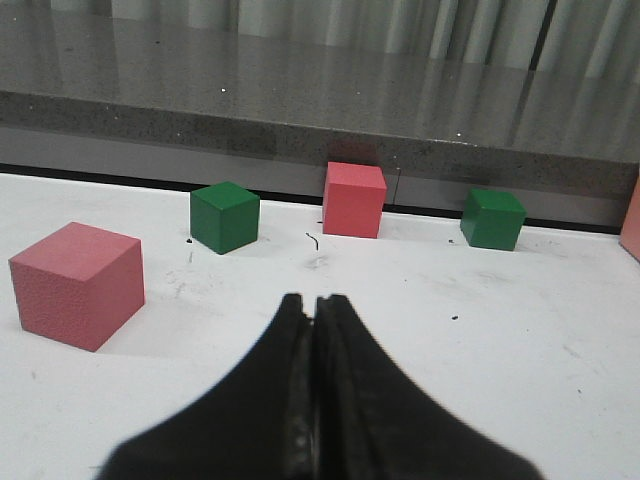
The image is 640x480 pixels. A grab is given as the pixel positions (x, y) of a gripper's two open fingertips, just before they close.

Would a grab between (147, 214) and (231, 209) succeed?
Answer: No

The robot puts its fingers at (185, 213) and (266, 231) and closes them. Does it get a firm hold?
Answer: Yes

